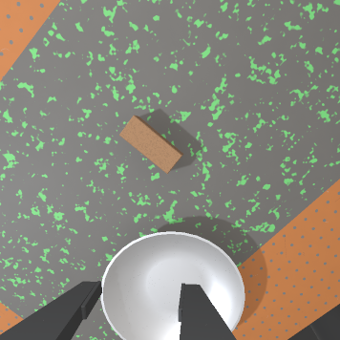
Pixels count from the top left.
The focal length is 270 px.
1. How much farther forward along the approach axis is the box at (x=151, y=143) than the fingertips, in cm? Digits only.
19.2
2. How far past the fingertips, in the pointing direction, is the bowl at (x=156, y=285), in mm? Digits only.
212
